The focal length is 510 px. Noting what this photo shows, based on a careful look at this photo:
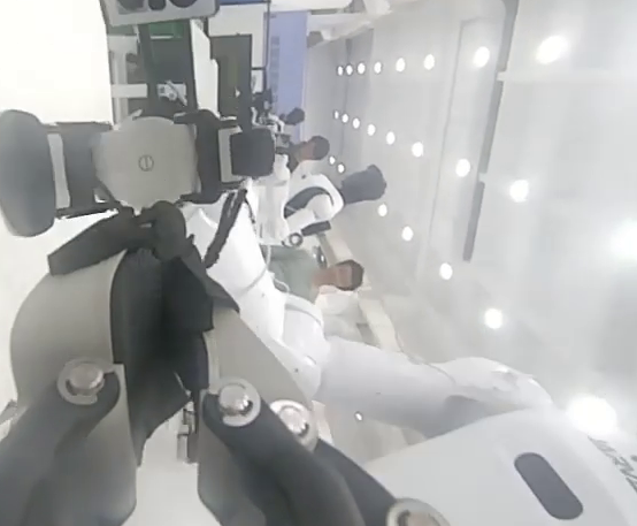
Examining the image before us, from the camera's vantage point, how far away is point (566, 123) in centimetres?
581.5

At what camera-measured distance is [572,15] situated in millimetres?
5719

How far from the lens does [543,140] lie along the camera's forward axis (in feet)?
19.635

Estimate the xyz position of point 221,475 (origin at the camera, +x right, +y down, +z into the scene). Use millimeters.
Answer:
(-17, 36, 85)

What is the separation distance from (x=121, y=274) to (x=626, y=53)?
6.106 m

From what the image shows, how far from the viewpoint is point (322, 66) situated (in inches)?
284.22

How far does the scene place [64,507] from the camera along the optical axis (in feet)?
0.233

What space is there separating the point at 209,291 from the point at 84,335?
31 mm

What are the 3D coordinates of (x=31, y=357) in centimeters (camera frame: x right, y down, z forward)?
(-6.0, 2.0, 9.4)

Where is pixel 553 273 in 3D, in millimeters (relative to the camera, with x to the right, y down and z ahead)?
(2137, 117, 5977)

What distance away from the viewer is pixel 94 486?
3.11 inches

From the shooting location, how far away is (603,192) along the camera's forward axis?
5.593 metres

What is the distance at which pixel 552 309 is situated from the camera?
602.4 centimetres

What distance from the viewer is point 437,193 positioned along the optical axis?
23.041 ft

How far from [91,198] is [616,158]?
5910 millimetres

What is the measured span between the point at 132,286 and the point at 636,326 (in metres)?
5.995

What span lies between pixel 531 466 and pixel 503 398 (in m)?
0.120

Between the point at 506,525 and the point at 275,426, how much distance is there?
0.427m
